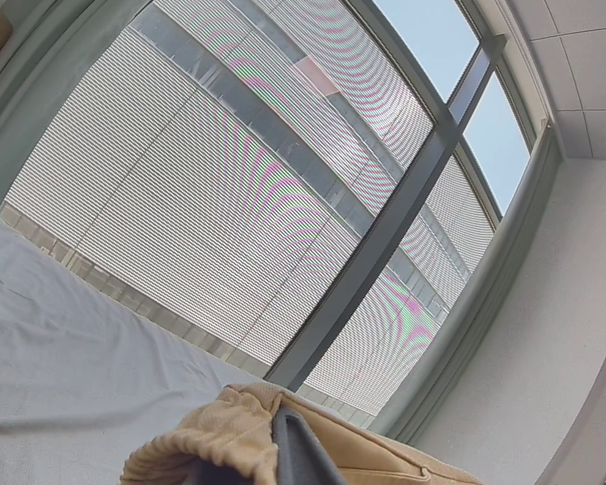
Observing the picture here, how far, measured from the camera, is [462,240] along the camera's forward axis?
1912mm

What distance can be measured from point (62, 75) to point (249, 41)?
0.735 meters

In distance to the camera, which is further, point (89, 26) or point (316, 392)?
point (316, 392)

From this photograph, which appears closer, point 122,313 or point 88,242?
point 122,313

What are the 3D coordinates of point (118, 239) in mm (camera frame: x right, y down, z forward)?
(-652, -13, 1008)

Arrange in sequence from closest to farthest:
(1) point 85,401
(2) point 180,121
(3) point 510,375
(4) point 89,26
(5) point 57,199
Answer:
1. (1) point 85,401
2. (4) point 89,26
3. (5) point 57,199
4. (2) point 180,121
5. (3) point 510,375

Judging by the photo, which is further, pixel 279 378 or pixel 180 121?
pixel 279 378

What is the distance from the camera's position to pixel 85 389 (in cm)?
43.5

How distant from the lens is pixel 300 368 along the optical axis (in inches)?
54.48

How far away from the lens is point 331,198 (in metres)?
1.467

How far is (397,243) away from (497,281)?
0.932m

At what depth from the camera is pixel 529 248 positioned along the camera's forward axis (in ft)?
6.902

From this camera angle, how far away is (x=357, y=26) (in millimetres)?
1385

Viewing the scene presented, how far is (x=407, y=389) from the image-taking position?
1710mm

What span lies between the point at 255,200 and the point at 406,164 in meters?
0.903

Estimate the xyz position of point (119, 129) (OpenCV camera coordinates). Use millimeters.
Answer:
(-625, -397, 944)

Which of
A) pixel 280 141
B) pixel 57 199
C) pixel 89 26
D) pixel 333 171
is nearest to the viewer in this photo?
pixel 89 26

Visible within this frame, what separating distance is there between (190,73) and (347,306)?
117.7 centimetres

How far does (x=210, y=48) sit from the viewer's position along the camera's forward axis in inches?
42.05

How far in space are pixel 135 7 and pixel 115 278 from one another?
92.7 centimetres

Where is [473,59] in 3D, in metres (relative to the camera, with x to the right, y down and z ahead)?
(1.176, -1.210, 1.852)

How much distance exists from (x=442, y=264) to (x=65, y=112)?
6.485 feet

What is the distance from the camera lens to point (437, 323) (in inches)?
74.71
